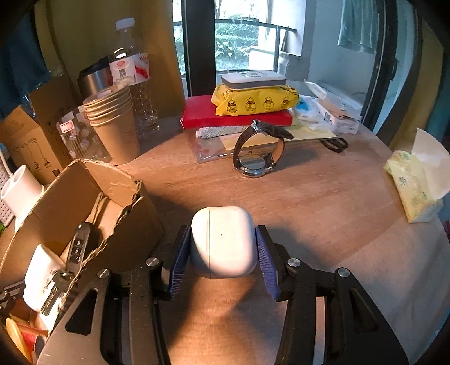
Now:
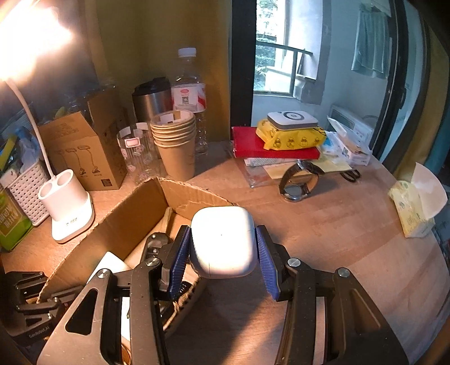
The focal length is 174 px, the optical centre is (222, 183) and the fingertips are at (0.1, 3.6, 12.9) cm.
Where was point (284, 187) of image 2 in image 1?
[239, 159]
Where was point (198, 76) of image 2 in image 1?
[135, 46]
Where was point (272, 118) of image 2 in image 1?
[226, 79]
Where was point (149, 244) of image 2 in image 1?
[75, 235]
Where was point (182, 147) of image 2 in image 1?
[115, 122]
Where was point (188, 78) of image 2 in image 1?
[125, 49]
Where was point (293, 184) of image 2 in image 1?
[255, 155]
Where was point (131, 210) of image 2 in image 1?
[59, 199]
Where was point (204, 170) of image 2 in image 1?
[150, 148]
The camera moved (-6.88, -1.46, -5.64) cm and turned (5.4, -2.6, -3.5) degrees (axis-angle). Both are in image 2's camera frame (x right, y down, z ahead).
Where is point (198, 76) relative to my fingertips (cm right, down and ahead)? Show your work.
Same point in image 1: (135, 46)
Lens distortion: too large to triangulate
Estimated depth ~ 26.4 cm
Right of the camera ~ -4.3 cm
Down from the camera ~ -19.0 cm
From the fingertips = (right, down, depth) - fingertips = (-4.3, -19.0, 26.4) - (0.1, 3.6, 12.9) = (-4.4, -22.6, 13.5) cm
Between the fingers? no
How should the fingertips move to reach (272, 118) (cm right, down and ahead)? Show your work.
Same point in image 1: (226, 79)
Lens distortion: too large to triangulate
Estimated depth ~ 29.9 cm
Right of the camera ~ 9.4 cm
Down from the camera ~ -12.2 cm
From the fingertips = (right, down, depth) - fingertips = (9.4, -12.2, 29.9) - (0.1, 3.6, 12.9) = (9.3, -15.8, 17.0) cm
Between the fingers? no
